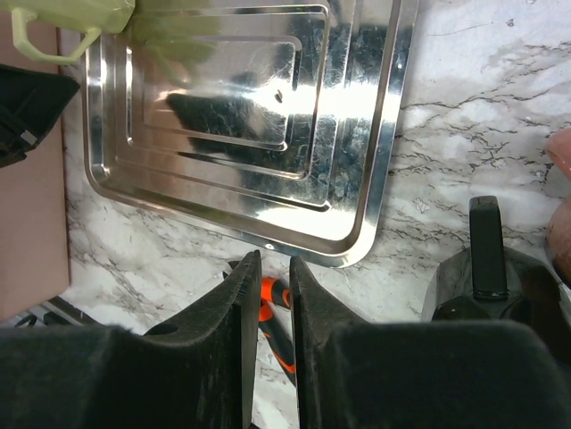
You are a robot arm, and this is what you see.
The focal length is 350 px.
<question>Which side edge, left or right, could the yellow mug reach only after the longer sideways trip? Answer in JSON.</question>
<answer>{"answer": "right"}</answer>
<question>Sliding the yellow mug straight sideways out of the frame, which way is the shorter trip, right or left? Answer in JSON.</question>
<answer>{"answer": "left"}</answer>
